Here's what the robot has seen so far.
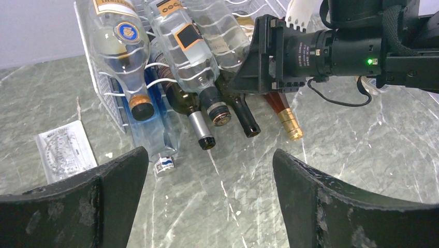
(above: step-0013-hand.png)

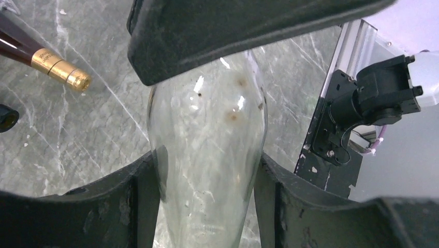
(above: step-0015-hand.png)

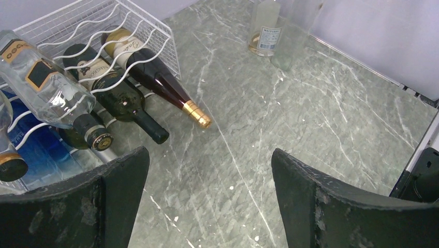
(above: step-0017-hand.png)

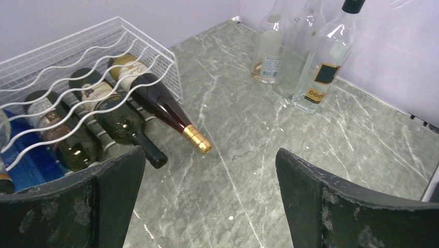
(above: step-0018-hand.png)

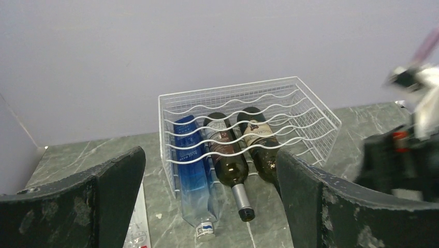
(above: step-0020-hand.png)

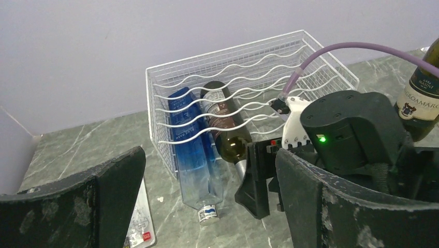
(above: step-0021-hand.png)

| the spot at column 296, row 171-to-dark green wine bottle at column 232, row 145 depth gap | 31.8 cm |
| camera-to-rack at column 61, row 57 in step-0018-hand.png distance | 46.0 cm |
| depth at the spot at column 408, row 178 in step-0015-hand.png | 44.9 cm |
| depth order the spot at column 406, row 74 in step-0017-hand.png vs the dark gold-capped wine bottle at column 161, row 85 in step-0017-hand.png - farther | the spot at column 406, row 74 in step-0017-hand.png |
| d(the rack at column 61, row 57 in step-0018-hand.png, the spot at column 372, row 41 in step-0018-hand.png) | 72.4 cm |
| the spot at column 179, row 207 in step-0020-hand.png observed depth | 48.3 cm |
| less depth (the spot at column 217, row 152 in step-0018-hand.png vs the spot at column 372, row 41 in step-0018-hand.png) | the spot at column 217, row 152 in step-0018-hand.png |
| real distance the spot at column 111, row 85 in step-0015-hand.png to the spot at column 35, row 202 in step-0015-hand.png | 32.6 cm |
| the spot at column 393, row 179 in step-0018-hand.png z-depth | 44.0 cm |
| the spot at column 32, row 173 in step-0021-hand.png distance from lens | 52.2 cm |
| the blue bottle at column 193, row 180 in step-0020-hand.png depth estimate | 44.9 cm |
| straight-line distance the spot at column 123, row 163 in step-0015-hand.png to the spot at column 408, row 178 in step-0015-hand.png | 53.8 cm |
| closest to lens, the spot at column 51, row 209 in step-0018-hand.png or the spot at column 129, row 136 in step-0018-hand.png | the spot at column 51, row 209 in step-0018-hand.png |
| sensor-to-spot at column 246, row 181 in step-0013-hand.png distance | 42.0 cm |
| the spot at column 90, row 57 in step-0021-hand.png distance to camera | 49.2 cm |
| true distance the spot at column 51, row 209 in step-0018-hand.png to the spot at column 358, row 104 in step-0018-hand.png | 64.3 cm |
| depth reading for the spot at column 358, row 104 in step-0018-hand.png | 56.0 cm |
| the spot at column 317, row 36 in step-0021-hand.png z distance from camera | 56.3 cm |
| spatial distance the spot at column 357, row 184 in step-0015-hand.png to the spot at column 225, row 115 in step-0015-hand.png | 41.1 cm |
